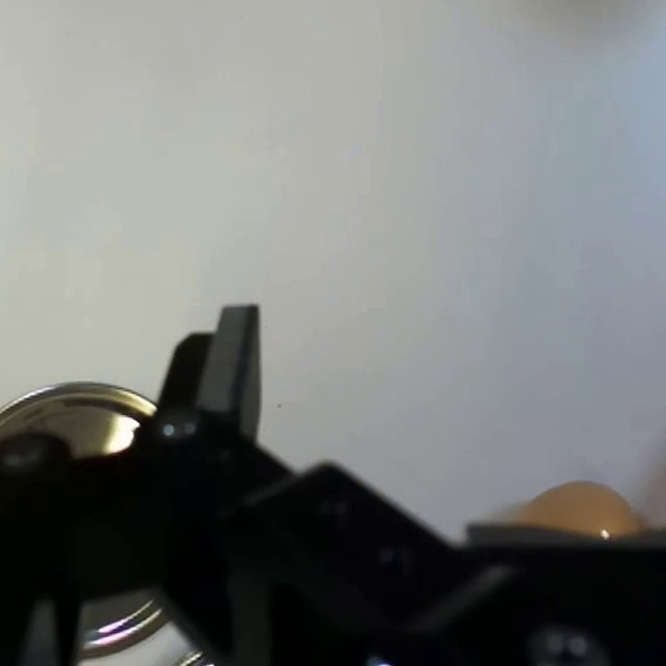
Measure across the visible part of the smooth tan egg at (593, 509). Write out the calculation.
Real size ≈ 3.6 cm
Endpoints: (533, 499), (636, 516)
Size in pixels = √((636 - 533)² + (516 - 499)²) = 104 px
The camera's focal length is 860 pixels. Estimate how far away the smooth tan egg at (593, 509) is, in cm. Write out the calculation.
Depth = focal length × real size / size in pixels = 860 × 3.6 / 104 = 29.8 cm
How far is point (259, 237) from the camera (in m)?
0.333
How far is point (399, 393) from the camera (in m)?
0.331
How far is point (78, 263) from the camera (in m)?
0.327
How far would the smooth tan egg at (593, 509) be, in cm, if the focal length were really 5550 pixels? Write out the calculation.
Depth = focal length × real size / size in pixels = 5550 × 3.6 / 104 = 192.1 cm
